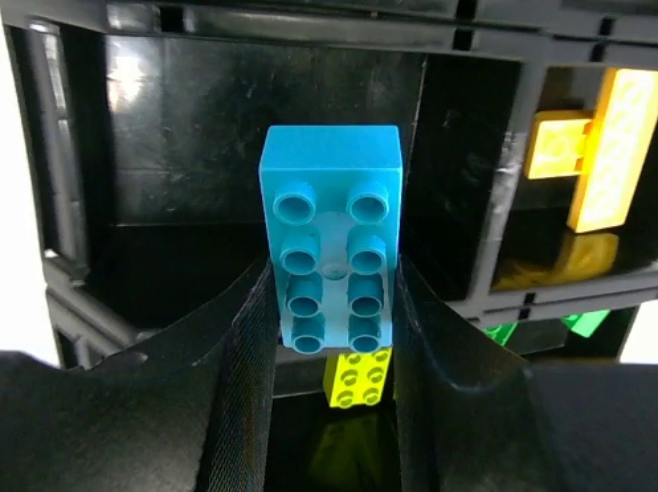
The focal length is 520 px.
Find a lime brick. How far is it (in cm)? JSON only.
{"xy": [360, 377], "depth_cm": 28.2}
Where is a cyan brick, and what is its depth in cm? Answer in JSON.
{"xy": [331, 236], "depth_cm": 12.6}
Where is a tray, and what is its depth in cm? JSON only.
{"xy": [201, 131], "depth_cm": 22.8}
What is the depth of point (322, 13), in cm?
14.9
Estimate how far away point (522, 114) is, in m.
0.182
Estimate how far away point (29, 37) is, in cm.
16.1
